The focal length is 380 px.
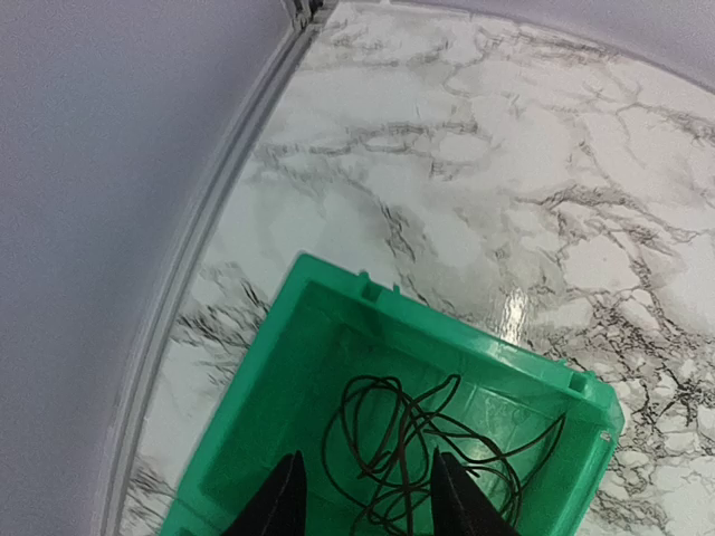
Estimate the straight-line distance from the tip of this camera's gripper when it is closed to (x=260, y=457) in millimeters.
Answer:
112

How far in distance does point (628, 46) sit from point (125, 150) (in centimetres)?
47.5

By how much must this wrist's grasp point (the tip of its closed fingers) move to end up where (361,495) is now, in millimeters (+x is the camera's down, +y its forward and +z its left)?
(71, 96, 3)

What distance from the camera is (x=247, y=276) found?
0.793ft

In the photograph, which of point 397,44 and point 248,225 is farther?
point 397,44

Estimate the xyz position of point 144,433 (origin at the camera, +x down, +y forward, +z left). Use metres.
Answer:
(0.110, 0.217, 0.153)

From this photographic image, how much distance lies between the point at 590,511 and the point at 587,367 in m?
0.091

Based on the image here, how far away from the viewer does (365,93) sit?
0.918 feet

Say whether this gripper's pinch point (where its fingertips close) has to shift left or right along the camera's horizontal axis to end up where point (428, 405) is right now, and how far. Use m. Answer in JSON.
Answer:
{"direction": "right", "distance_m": 0.035}

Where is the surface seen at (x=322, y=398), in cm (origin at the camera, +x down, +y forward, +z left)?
(7.0, 20.8, 2.4)

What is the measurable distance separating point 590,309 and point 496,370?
4.36 inches

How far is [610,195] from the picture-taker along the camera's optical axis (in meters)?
0.228

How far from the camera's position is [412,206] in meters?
0.243

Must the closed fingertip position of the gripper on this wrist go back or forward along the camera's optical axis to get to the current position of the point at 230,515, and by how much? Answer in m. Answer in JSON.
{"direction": "forward", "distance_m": 0.030}

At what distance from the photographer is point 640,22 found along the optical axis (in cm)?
24.7

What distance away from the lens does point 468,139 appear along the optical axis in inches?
10.03

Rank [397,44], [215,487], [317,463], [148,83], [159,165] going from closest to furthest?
[215,487] < [317,463] < [148,83] < [159,165] < [397,44]

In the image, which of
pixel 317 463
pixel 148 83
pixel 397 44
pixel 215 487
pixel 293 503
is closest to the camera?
pixel 293 503

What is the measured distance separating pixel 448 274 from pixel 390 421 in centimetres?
9.4

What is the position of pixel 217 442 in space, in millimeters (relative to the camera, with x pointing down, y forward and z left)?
(67, 134, 59)

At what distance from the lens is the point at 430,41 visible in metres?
0.293

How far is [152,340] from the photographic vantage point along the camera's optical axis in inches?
9.98

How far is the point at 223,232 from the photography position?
25.5 centimetres

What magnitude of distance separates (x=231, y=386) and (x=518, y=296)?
16.8 cm

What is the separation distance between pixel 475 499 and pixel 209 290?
221 mm

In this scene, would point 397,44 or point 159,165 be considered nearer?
point 159,165
